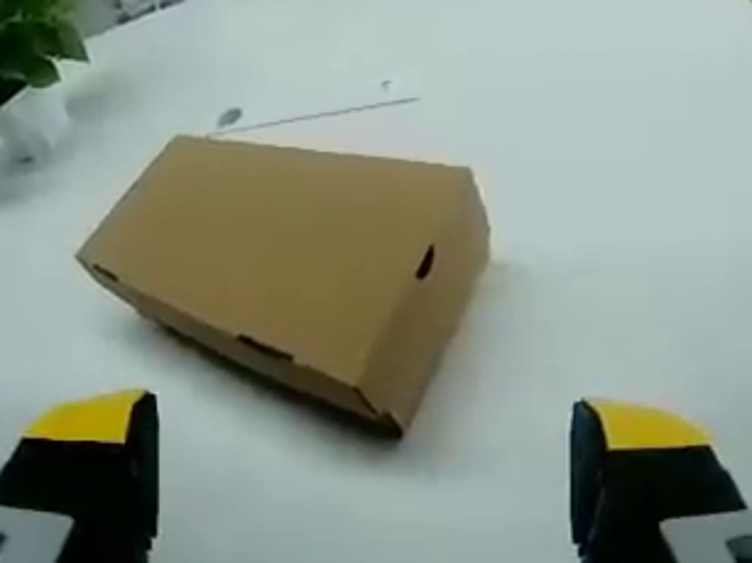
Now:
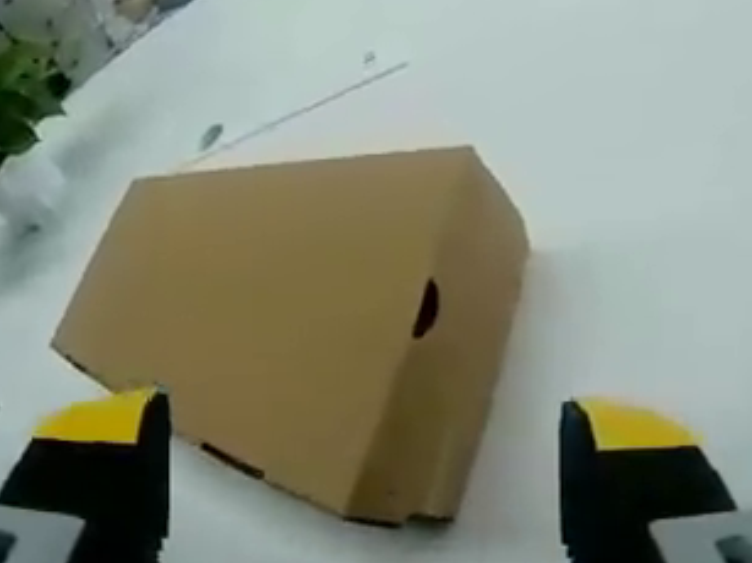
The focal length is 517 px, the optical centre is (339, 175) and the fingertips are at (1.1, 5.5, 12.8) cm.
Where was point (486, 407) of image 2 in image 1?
[439, 355]
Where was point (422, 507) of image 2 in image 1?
[390, 411]
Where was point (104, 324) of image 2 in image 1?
[137, 243]
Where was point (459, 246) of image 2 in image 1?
[452, 234]
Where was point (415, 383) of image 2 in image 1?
[408, 312]
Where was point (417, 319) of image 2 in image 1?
[420, 265]
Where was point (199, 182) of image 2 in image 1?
[235, 149]
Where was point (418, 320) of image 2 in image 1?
[421, 266]
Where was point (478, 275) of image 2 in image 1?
[459, 259]
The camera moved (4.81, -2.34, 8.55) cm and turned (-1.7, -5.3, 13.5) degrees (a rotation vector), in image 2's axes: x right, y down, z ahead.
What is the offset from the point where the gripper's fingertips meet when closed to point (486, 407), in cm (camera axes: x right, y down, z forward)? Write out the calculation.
Match in image 1: (439, 355)
Lens distortion: too large to triangulate
Estimated depth ≈ 22.2 cm
Right of the camera ≈ 7.0 cm
Down from the camera ≈ 11.1 cm
Offset = (right, down, depth) − fingertips = (7.0, 11.1, 22.2) − (1.1, 5.5, 12.8) = (5.9, 5.6, 9.4) cm
Would closing now pinch that exact spot? no
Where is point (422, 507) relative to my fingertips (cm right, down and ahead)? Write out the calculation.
Match in image 1: (390, 411)
Lens distortion: too large to triangulate
Estimated depth ≈ 16.8 cm
Right of the camera ≈ 3.2 cm
Down from the camera ≈ 12.9 cm
Offset = (right, down, depth) − fingertips = (3.2, 12.9, 16.8) − (1.1, 5.5, 12.8) = (2.1, 7.4, 4.0) cm
Would closing now pinch that exact spot? no
